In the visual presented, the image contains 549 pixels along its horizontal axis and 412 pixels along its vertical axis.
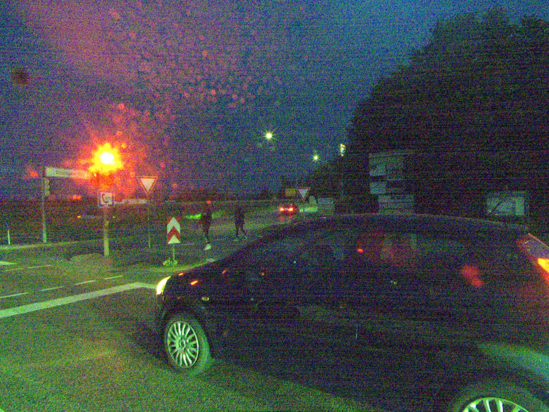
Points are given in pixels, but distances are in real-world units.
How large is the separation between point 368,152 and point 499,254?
27.5 m

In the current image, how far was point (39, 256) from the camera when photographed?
40.6 ft

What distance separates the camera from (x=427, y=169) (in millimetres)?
20518

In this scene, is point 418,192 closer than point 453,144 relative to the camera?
No

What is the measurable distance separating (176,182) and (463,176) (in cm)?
1462

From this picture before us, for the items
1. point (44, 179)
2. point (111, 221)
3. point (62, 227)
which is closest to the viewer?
point (44, 179)

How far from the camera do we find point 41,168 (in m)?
17.0

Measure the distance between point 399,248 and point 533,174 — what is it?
19.6 m

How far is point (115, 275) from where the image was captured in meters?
8.42

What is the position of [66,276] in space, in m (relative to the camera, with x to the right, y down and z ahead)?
(-5.07, 1.66, 8.20)

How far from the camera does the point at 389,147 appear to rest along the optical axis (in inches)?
993

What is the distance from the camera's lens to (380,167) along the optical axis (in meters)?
25.2

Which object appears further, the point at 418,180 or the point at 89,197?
the point at 418,180

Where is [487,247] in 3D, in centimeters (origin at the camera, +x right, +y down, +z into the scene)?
(128, 24, 201)

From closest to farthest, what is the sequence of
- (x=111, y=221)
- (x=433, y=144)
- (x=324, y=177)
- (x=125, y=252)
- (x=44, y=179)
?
(x=125, y=252) → (x=44, y=179) → (x=433, y=144) → (x=111, y=221) → (x=324, y=177)

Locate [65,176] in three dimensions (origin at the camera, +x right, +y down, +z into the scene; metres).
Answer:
(-11.12, -1.52, 18.02)

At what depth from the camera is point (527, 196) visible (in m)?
18.5

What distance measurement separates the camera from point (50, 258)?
11.9m

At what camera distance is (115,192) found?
481 inches

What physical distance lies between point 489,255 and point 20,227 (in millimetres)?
35158

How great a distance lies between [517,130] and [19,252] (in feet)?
86.5

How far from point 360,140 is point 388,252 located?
2512 cm

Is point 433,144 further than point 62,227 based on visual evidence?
No
